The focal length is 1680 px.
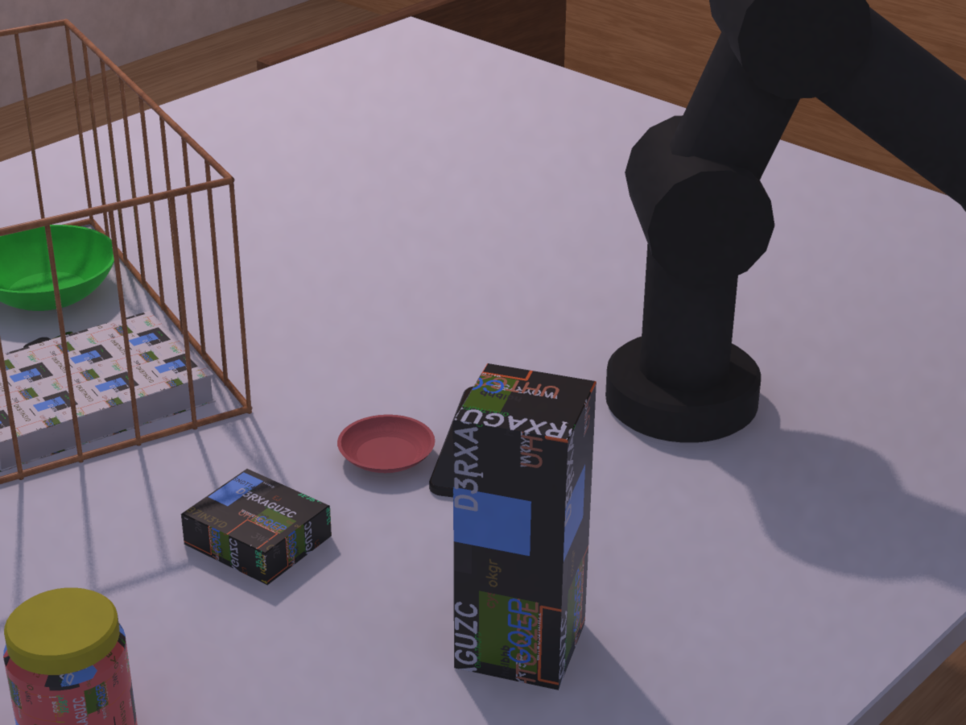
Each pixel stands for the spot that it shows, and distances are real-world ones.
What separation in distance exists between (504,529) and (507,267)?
593mm

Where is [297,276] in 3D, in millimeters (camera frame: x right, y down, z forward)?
(-176, -81, 1597)

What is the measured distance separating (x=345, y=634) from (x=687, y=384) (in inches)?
14.51

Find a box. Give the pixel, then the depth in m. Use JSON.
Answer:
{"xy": [522, 523], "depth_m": 1.048}

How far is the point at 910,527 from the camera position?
1265 mm

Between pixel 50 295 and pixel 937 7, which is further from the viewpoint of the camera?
pixel 937 7

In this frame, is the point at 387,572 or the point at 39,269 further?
the point at 39,269

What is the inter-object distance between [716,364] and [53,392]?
53.8cm

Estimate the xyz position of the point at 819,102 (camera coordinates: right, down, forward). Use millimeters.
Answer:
(688, -531, 3449)

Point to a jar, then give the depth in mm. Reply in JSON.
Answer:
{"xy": [68, 660], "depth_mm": 983}

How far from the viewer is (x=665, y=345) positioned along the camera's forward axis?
1346 millimetres

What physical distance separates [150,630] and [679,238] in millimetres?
481

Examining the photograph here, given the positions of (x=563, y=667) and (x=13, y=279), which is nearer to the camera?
(x=563, y=667)

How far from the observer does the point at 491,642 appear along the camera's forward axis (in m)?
1.105

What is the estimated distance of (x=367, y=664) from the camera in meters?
1.130

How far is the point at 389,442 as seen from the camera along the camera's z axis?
53.17 inches

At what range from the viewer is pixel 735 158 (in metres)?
1.256

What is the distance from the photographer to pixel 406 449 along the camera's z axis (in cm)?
134.2

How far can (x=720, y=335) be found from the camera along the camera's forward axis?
1.344 metres
